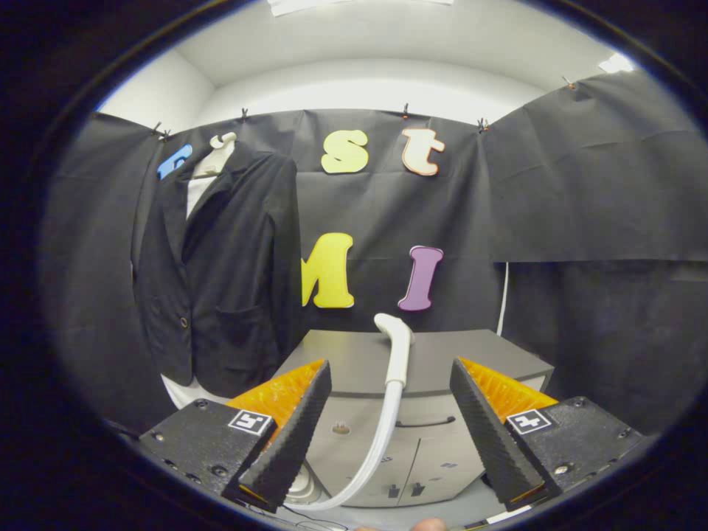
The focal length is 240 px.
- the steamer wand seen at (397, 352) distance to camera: 38.0 cm
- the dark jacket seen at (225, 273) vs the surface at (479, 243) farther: the surface at (479, 243)
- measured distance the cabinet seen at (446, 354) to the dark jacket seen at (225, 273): 48.4 cm
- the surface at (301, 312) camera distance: 52.4 cm
